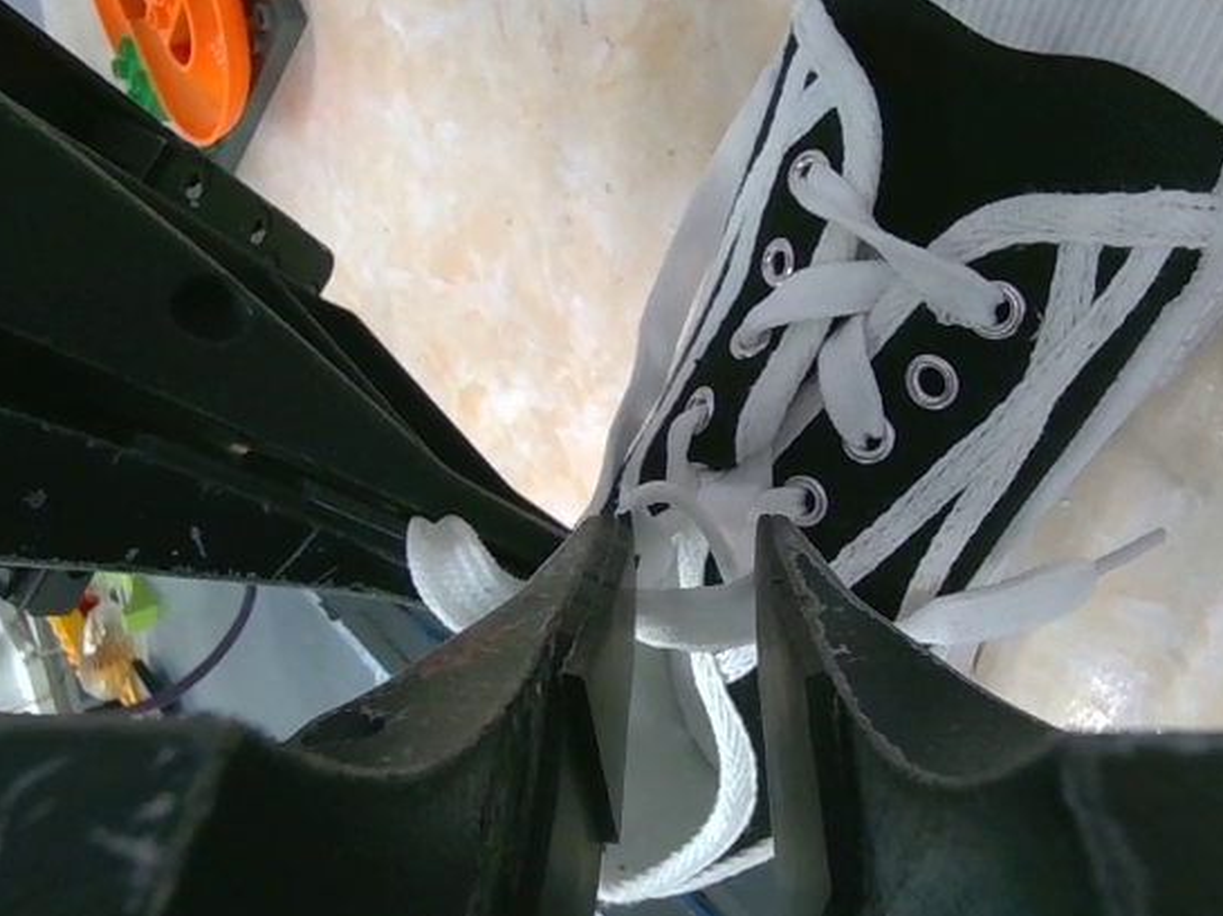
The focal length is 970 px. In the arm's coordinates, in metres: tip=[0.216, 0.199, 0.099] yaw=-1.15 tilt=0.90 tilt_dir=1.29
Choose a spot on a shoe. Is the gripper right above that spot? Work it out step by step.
Shoe: pixel (1040, 135)
Going straight down, the gripper lands at: (791, 485)
Error right in the picture ≈ 0.030 m
Error up in the picture ≈ 0.059 m
Picture right, in the arm's axes = (cos(yaw), sin(yaw)) = (cos(-1.15), sin(-1.15)) = (0.408, -0.913)
Picture up, in the arm's axes = (-sin(yaw), cos(yaw)) = (0.913, 0.408)
Move = error right · picture right + error up · picture up = 0.030 · (0.408, -0.913) + 0.059 · (0.913, 0.408) = (0.066, -0.003) m
Target = tip + move = (0.216, 0.199) + (0.066, -0.003) = (0.282, 0.196) m
Length of the move = √(0.066² + (-0.003)²) = 0.066 m
Lined up (within 0.02 m)? 0.066 ≥ 0.02, so no
